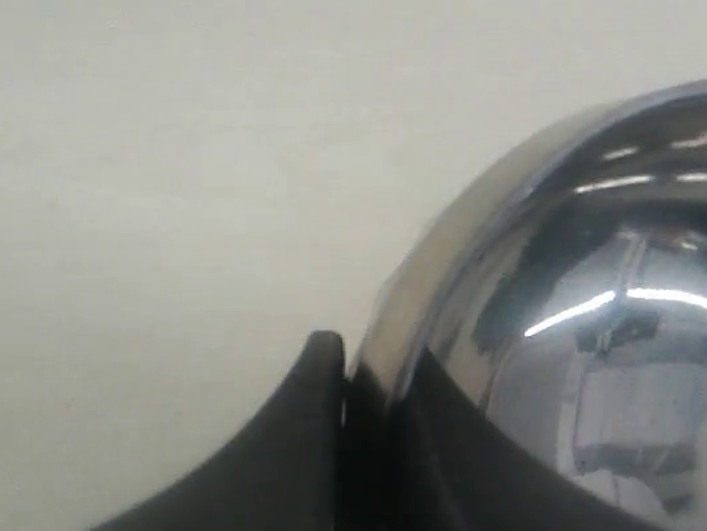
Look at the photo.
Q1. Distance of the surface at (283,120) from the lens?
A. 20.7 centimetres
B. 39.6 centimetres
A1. A. 20.7 centimetres

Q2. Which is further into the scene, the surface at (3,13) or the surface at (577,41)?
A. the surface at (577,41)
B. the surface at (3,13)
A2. A. the surface at (577,41)

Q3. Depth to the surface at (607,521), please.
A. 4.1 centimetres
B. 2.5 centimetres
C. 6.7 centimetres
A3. C. 6.7 centimetres

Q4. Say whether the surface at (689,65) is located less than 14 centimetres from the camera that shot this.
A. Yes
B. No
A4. B. No

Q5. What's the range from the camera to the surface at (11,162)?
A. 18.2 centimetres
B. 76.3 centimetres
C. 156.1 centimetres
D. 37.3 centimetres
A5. A. 18.2 centimetres

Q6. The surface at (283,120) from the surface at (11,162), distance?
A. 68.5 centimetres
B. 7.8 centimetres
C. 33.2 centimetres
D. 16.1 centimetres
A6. B. 7.8 centimetres

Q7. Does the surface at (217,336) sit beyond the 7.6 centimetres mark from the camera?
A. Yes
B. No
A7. A. Yes

